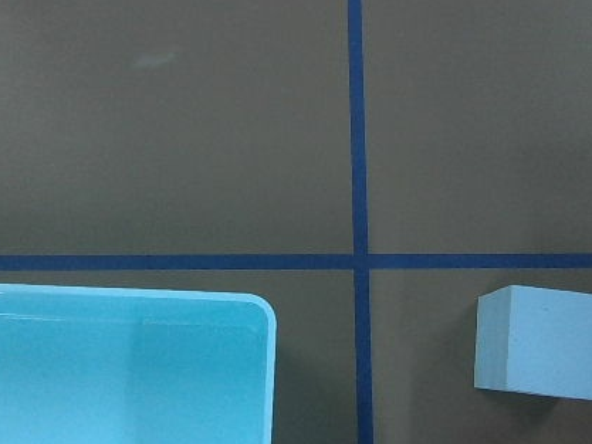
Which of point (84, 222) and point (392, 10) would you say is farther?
point (392, 10)

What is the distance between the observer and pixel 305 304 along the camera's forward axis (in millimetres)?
434

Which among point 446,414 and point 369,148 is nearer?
point 446,414

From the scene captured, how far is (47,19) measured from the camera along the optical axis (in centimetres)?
46.8

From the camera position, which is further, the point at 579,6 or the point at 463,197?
the point at 579,6

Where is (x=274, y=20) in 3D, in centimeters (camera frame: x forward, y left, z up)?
(47.2, 1.5, 14.3)

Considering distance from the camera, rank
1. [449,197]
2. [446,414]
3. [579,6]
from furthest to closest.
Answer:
[579,6] > [449,197] > [446,414]

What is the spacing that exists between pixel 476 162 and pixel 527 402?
16.4 cm

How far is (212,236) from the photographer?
0.44m

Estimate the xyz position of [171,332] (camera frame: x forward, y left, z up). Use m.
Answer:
(0.426, 0.081, -0.072)

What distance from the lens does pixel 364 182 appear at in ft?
1.48

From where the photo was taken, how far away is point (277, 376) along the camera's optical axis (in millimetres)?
424

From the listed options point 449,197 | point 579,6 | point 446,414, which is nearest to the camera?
point 446,414

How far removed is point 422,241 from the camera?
44.4cm

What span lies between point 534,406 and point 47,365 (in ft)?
1.03

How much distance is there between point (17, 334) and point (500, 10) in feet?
1.31

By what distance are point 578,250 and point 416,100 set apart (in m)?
0.15

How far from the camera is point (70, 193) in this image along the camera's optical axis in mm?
444

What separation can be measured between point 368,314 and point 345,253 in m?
0.04

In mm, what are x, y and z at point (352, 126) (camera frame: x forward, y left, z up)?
(459, -39, 66)

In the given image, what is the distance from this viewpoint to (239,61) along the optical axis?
18.33 inches

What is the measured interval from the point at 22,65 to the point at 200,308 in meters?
0.23

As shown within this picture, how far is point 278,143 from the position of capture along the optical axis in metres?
0.46
